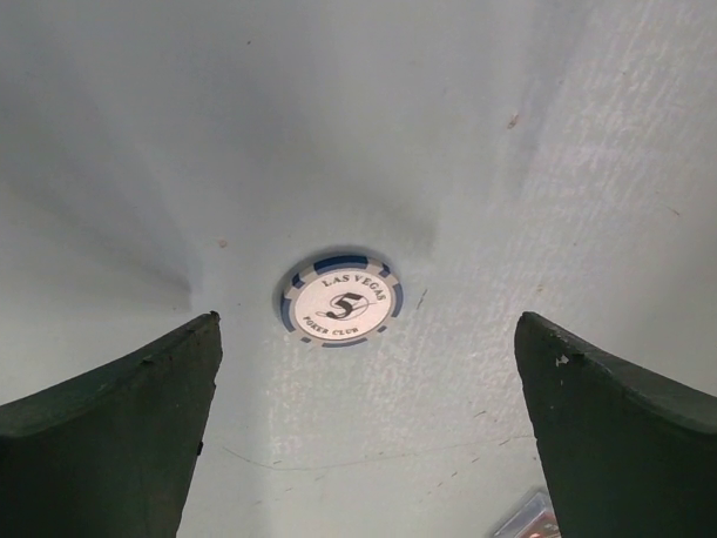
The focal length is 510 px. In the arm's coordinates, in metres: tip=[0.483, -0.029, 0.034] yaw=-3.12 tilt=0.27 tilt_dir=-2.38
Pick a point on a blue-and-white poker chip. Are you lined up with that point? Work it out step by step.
Blue-and-white poker chip: at (340, 296)
Going straight down, the gripper lands at: (355, 285)
Error right in the picture ≈ -0.005 m
Error up in the picture ≈ -0.005 m
Picture right, in the arm's axes = (cos(yaw), sin(yaw)) = (cos(-3.12), sin(-3.12)) = (-1.000, -0.022)
Picture up, in the arm's axes = (-sin(yaw), cos(yaw)) = (0.022, -1.000)
Move = error right * picture right + error up * picture up = -0.005 * (-1.000, -0.022) + (-0.005) * (0.022, -1.000) = (0.005, 0.005) m
Target = tip + move = (0.483, -0.029) + (0.005, 0.005) = (0.488, -0.024) m
Distance to move = sqrt(0.005^2 + 0.005^2) = 0.007 m
Lined up (within 0.02 m)? 0.007 < 0.02, so yes
